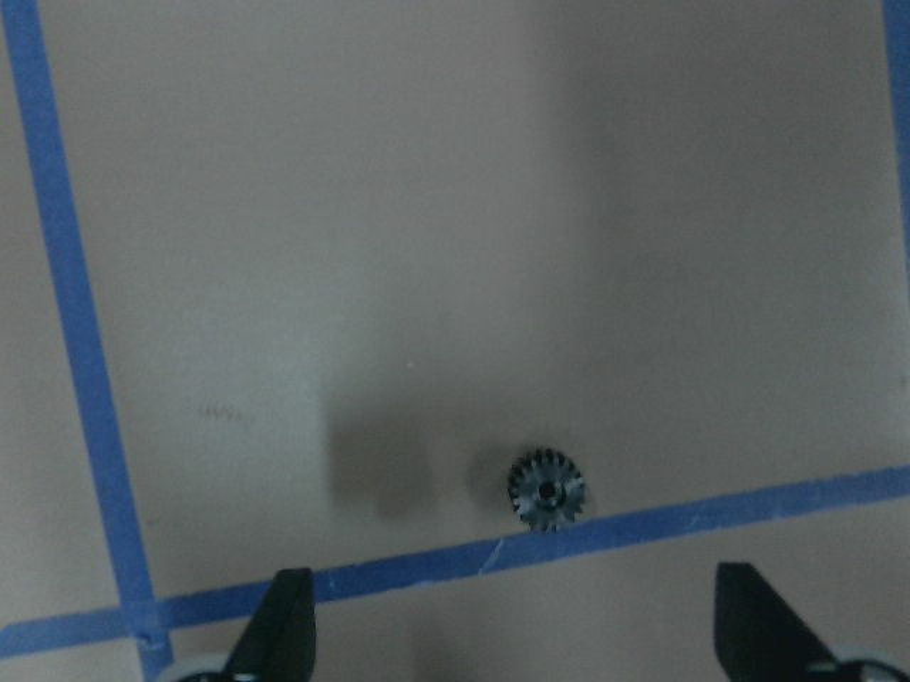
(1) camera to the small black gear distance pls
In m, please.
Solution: 0.190
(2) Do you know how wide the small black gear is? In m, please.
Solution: 0.022
